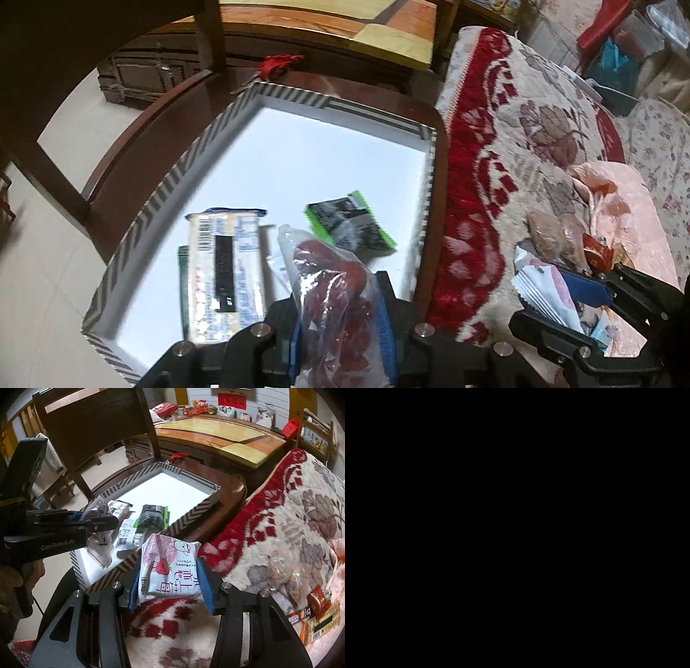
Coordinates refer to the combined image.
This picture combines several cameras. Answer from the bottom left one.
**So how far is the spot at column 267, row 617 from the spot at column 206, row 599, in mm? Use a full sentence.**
The segment joining the spot at column 267, row 617 and the spot at column 206, row 599 has a length of 43 millimetres.

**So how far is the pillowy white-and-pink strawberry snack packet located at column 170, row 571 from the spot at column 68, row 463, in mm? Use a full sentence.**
The segment joining the pillowy white-and-pink strawberry snack packet located at column 170, row 571 and the spot at column 68, row 463 has a length of 447 millimetres.

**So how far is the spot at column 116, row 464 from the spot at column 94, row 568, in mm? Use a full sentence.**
The segment joining the spot at column 116, row 464 and the spot at column 94, row 568 has a length of 1737 millimetres.

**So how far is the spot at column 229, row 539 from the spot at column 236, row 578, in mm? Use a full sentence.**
The segment joining the spot at column 229, row 539 and the spot at column 236, row 578 has a length of 84 millimetres.

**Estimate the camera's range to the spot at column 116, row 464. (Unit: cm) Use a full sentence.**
Seen from the camera, the spot at column 116, row 464 lies at a depth of 155.2 centimetres.

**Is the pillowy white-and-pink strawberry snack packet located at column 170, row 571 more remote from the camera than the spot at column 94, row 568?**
No.

